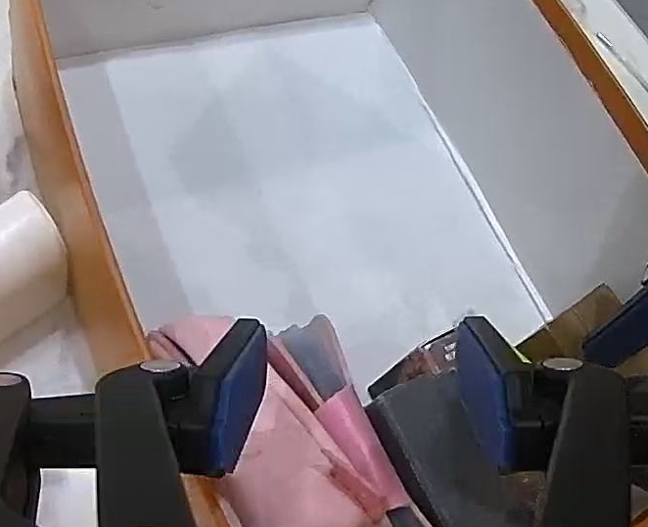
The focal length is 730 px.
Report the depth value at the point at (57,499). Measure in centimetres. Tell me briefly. I'd say 25.5 cm.
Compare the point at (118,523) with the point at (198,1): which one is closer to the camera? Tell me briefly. Closer: the point at (118,523)
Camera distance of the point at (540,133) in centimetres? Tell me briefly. Estimated at 32.1 cm.
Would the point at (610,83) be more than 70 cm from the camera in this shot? No
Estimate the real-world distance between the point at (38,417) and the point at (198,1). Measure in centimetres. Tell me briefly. It's about 28.6 cm.
